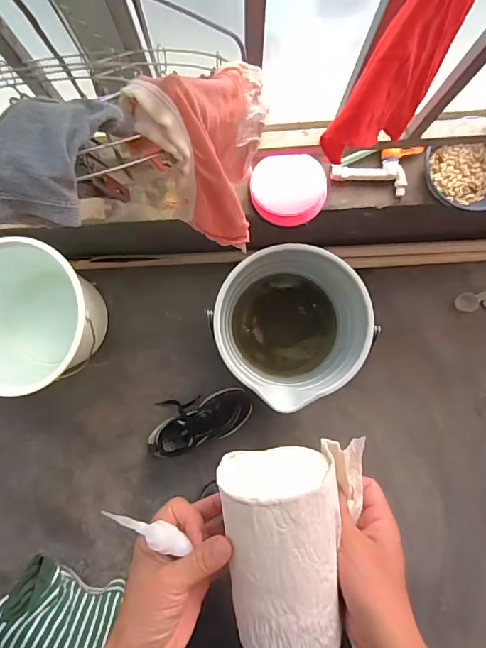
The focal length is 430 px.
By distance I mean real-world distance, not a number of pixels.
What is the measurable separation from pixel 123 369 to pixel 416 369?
0.703m

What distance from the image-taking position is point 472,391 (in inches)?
42.09

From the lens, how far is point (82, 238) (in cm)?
97.0

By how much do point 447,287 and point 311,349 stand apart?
35.8 cm

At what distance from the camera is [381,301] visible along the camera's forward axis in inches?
42.25

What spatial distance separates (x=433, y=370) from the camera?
1.048m

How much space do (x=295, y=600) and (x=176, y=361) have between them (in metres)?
0.769

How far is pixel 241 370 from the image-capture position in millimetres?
815

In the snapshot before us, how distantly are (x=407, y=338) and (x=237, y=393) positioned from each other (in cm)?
41.7

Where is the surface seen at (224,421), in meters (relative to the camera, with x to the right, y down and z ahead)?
(-0.044, 0.220, 0.992)

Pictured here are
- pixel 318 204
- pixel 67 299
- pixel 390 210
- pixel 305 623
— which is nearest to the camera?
pixel 305 623

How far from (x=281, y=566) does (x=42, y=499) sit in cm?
91.0

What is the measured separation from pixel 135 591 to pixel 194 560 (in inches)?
2.02

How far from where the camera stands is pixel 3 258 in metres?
0.911

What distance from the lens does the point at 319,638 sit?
0.338m

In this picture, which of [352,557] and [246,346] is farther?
[246,346]

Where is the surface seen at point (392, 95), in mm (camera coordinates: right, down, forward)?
(126, -195, 371)

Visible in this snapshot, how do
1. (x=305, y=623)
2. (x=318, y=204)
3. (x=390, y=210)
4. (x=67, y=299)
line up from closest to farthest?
(x=305, y=623) → (x=318, y=204) → (x=390, y=210) → (x=67, y=299)

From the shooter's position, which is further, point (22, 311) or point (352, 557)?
point (22, 311)

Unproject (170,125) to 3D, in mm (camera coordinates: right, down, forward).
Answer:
(-39, -106, 225)

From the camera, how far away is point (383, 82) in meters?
0.334

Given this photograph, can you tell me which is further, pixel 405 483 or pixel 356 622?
pixel 405 483

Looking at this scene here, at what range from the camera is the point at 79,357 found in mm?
839
